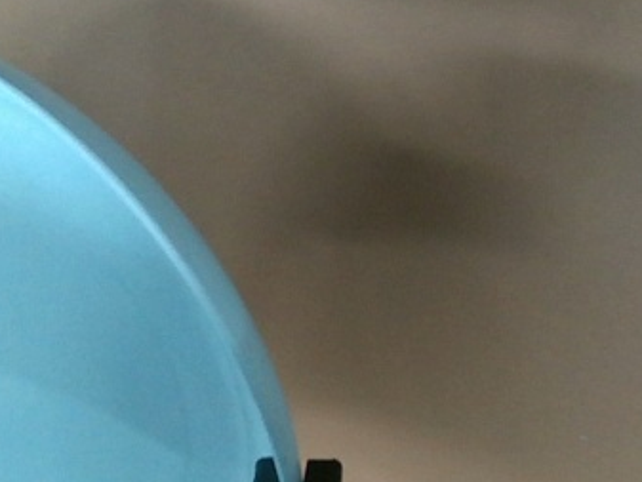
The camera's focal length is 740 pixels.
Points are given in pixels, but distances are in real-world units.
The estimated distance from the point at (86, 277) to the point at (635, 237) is 7.4 in.
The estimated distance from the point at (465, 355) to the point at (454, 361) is 0.2 in.
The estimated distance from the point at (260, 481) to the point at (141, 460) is 2.3 in.
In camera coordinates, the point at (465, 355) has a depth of 12.1 in.
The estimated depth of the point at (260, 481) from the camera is 5.9 in.
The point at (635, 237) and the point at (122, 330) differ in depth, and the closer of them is the point at (122, 330).
